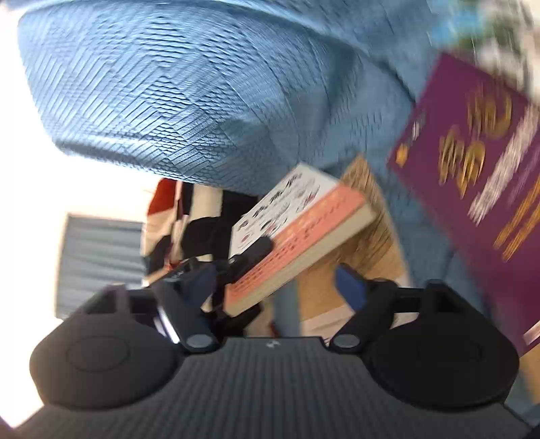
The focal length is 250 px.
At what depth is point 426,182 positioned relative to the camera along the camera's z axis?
0.465ft

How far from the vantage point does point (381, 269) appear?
18.3cm

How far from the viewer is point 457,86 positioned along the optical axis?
4.43 inches

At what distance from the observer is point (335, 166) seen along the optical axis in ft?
0.86

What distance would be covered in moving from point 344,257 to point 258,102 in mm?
232

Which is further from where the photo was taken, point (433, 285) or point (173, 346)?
point (433, 285)

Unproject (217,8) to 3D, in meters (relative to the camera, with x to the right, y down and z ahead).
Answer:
(-0.059, -0.208, 0.192)

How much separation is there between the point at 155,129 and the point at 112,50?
156 mm

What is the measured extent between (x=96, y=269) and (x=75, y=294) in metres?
0.48

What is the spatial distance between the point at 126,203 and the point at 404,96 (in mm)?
3052

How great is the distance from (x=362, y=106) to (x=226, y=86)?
6.99 inches

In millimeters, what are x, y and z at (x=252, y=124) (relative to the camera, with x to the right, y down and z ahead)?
(-33, -131, 362)

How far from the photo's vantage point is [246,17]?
0.20 meters

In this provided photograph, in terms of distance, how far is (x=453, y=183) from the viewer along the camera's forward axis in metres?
0.12

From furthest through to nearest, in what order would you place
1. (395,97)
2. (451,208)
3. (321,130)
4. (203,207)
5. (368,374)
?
(203,207), (321,130), (395,97), (451,208), (368,374)

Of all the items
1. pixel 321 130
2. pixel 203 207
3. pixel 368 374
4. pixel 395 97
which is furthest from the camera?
pixel 203 207

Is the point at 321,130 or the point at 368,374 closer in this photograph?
the point at 368,374

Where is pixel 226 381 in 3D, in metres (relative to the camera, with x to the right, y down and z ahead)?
(-0.010, 0.036, 0.043)

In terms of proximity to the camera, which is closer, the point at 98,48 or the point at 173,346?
the point at 173,346

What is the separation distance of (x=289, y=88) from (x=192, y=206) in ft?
1.07

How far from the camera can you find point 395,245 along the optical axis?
6.91 inches

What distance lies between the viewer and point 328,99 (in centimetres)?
28.2

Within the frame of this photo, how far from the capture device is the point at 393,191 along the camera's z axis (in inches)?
7.19
